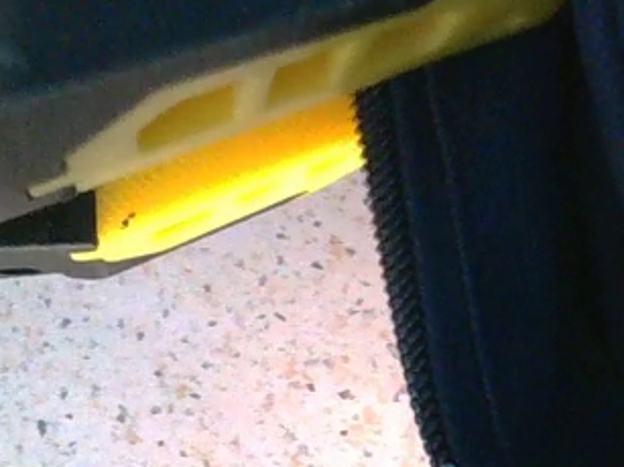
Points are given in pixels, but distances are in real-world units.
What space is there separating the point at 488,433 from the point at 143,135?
47 millimetres

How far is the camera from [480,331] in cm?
8.6

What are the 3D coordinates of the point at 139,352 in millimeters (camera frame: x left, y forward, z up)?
(42, 204, -30)

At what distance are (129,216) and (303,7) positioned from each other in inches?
1.70

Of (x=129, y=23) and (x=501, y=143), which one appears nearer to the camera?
(x=129, y=23)

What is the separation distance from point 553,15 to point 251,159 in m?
0.04

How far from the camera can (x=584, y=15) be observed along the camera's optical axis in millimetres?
82

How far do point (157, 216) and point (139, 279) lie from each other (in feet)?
0.36

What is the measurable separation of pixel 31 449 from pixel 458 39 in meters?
0.18

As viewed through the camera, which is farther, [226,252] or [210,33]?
[226,252]

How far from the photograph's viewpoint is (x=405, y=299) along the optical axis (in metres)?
0.09

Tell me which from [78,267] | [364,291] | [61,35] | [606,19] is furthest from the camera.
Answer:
[364,291]

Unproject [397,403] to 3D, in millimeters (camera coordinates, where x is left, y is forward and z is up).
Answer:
(-18, 168, -36)

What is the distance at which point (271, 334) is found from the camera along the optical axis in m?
0.18

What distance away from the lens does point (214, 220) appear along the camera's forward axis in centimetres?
10.9

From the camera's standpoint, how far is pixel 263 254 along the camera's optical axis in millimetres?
188

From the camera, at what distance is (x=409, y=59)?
76 mm

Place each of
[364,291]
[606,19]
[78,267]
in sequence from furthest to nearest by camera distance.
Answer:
[364,291], [78,267], [606,19]

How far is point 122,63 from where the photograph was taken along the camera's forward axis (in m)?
0.06

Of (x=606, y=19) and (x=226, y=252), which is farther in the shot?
(x=226, y=252)

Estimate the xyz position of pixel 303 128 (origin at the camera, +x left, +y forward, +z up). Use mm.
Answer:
(1, 93, 12)

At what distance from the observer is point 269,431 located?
0.18 metres

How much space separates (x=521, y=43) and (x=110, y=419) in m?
0.15
